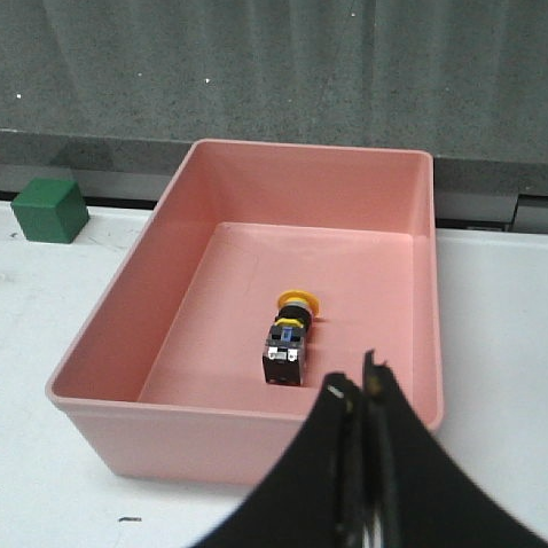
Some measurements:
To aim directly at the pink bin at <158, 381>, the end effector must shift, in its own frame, down.
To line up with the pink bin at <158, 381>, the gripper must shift left.
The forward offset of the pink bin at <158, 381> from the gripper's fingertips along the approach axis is 12 inches.
